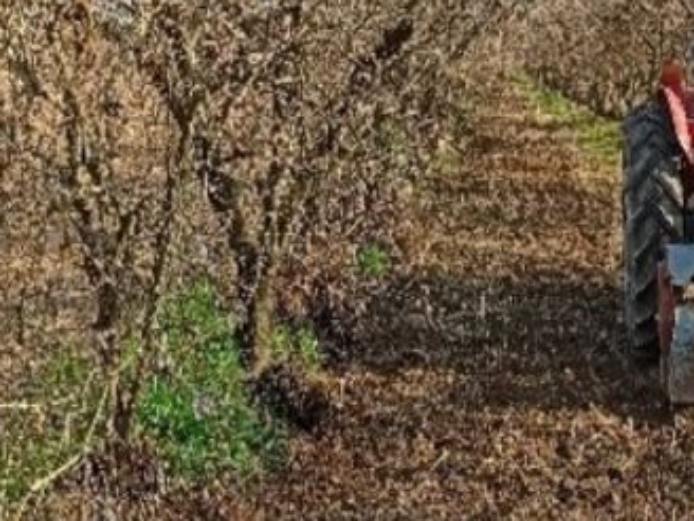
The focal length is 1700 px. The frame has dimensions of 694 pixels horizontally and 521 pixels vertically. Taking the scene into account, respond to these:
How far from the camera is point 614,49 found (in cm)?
3037

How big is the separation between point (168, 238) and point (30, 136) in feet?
4.42

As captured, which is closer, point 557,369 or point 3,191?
point 3,191

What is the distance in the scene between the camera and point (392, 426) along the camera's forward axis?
25.7 ft

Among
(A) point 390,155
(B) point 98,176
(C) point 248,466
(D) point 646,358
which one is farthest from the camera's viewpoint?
(A) point 390,155

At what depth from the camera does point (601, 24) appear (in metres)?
30.1

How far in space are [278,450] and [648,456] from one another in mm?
1608

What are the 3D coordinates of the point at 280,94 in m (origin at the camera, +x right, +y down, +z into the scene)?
(-0.29, -0.73, 7.51)

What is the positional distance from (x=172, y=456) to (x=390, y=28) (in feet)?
9.18

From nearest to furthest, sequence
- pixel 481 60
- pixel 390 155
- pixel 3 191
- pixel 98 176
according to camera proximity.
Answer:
pixel 3 191
pixel 98 176
pixel 390 155
pixel 481 60

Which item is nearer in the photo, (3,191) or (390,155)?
(3,191)

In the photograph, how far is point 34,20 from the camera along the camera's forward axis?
4617 mm

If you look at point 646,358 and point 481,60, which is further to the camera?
point 481,60

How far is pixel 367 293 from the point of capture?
427 inches

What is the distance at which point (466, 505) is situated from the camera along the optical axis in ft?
21.8

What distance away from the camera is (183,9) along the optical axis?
598 centimetres

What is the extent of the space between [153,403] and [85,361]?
111 centimetres

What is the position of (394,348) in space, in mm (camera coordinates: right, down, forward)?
(266, 488, 9496)

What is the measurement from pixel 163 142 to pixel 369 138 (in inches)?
133

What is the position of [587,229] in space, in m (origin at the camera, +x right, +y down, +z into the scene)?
(2.03, -0.26, 14.28)

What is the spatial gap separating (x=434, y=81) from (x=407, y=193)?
112cm

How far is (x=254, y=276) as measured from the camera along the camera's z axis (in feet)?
25.8

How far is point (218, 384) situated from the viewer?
24.7 feet
